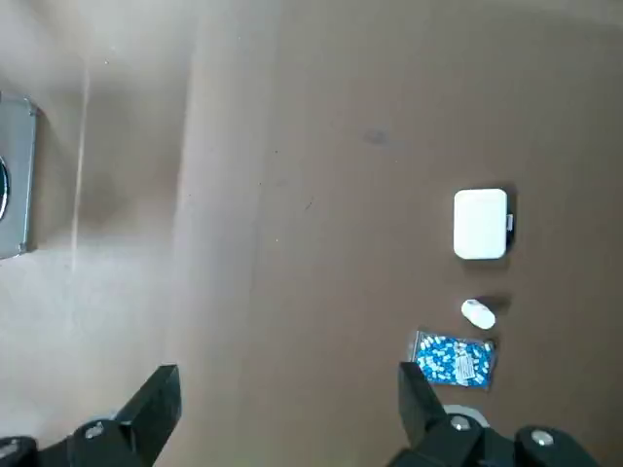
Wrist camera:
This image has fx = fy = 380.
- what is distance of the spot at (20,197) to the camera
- ~58.4 cm
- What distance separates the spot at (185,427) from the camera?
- ~65.6 cm
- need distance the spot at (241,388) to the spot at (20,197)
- ~46.9 cm
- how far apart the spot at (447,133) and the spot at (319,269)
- ~29.6 cm
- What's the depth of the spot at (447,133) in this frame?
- ~59.3 cm
